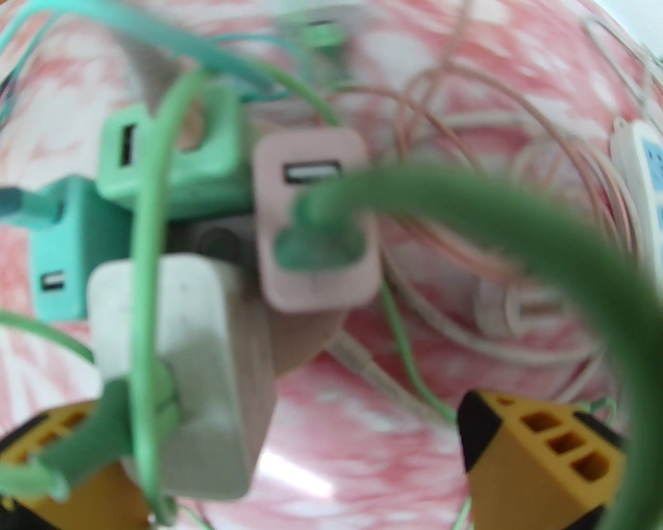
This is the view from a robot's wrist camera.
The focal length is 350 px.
Operator: If the robot pushed the teal adapter at pixel 79,231 sideways toward the white charger at pixel 213,326, would it push to the right or left, as seen by the camera?
Robot: right
Operator: If the teal adapter at pixel 79,231's image x-coordinate (increasing rightward) were mistakenly reported using the white charger at pixel 213,326's, would the value be too large or too small?
Robot: too large
Operator: Trimming the image upward from its lower edge, which of the white charger at pixel 213,326 or the teal adapter at pixel 79,231 is the first to be trimmed off?
Robot: the white charger
